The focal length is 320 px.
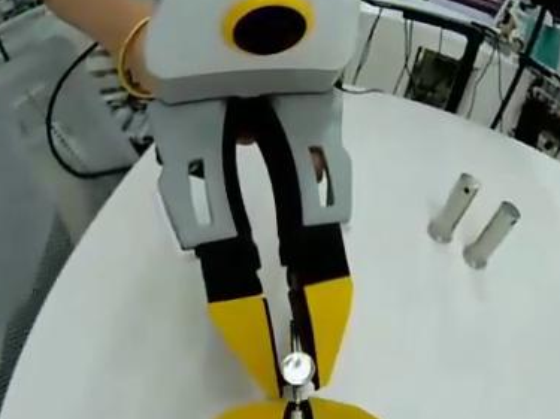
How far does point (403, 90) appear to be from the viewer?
1.83m

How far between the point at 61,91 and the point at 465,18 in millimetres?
611

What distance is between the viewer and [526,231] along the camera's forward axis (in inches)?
11.02

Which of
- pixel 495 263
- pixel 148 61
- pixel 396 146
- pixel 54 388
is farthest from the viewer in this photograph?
pixel 396 146

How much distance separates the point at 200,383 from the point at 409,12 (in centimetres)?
58.6

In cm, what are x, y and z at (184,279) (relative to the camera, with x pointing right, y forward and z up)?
(-6.6, 20.6, -4.6)

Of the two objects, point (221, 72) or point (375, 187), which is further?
point (375, 187)

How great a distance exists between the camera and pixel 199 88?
0.364ft

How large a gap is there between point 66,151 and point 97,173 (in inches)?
1.67

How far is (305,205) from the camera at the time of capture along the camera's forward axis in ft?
0.40

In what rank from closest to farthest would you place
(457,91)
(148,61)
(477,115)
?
(148,61) < (457,91) < (477,115)

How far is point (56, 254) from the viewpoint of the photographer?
0.806ft

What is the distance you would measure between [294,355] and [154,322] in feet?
0.36

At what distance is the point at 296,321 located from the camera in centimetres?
12.3

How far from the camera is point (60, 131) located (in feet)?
0.78

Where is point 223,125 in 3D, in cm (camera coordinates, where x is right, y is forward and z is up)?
(-2.2, 12.2, 3.4)

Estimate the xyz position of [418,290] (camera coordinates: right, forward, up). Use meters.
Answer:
(0.103, 0.214, -0.057)

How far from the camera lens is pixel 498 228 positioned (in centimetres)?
20.8

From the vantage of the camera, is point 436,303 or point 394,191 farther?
point 394,191

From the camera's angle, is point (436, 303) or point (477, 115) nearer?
point (436, 303)

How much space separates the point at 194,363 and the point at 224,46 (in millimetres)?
162

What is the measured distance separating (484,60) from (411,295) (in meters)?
1.92

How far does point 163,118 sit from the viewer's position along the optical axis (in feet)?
0.38
